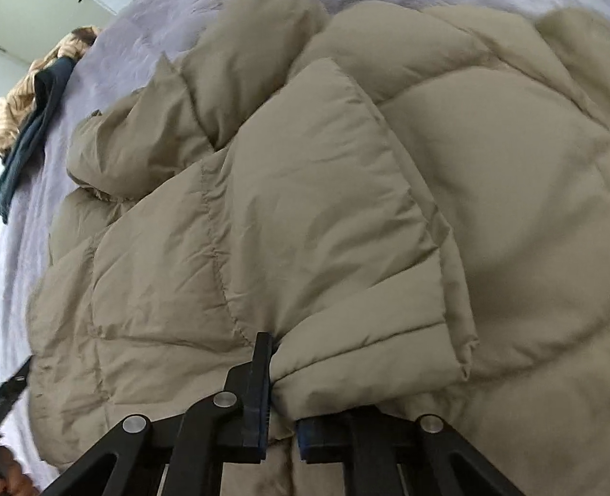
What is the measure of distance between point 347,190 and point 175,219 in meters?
0.09

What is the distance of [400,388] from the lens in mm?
68

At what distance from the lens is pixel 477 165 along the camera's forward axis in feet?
0.34

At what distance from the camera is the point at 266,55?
150mm

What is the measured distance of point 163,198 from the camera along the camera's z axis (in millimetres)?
155

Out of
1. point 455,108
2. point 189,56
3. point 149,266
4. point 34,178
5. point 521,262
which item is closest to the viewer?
point 521,262

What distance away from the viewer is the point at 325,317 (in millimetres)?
83

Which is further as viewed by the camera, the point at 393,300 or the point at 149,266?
the point at 149,266

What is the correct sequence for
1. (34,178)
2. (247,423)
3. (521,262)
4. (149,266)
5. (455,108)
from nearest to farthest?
(247,423)
(521,262)
(455,108)
(149,266)
(34,178)

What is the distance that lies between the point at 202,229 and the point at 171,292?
3.2 centimetres

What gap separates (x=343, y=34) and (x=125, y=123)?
15.6 centimetres

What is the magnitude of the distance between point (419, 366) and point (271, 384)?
44 millimetres

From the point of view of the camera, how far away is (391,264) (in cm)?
8.2

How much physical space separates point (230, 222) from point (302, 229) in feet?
0.13

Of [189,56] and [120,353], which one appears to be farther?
[189,56]

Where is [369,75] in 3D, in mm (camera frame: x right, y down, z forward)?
(35, -89, 132)

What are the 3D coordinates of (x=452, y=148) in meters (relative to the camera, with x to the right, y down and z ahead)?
(0.061, -0.042, 0.108)

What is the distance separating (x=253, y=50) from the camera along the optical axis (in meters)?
0.15

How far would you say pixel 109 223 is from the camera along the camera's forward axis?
0.18 metres

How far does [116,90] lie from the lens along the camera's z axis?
1.153 ft

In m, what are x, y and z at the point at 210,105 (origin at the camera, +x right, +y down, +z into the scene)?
(-0.057, -0.090, 0.163)

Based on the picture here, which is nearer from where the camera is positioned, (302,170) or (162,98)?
(302,170)

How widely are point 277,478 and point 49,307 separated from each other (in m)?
0.21
